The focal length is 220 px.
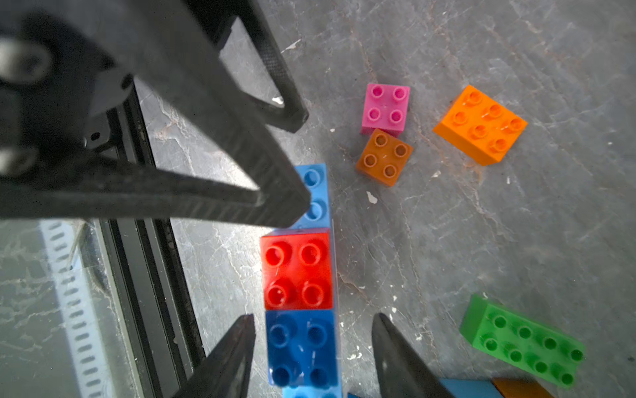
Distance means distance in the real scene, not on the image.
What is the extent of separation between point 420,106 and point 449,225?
0.310 feet

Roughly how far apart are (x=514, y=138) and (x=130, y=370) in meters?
0.378

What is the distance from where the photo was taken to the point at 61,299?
22.8 cm

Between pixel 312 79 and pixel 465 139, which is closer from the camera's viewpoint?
pixel 465 139

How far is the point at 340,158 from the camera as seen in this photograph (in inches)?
7.64

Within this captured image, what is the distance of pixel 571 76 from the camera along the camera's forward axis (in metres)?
0.169

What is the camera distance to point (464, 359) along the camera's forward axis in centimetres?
17.8

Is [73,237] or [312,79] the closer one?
[312,79]

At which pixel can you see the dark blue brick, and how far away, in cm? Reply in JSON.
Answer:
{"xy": [302, 344], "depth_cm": 9.2}

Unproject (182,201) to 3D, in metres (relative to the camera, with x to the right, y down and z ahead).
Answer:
(-0.037, 0.001, 0.063)

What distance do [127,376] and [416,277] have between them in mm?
285

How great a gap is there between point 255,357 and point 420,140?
8.99 inches

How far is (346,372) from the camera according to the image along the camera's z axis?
0.623ft

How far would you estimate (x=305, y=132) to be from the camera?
0.199 meters

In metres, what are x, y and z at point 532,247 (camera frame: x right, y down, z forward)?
(0.170, 0.035, 0.172)

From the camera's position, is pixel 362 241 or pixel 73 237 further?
pixel 73 237

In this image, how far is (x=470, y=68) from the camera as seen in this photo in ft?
0.590

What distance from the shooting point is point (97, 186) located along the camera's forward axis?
55 mm
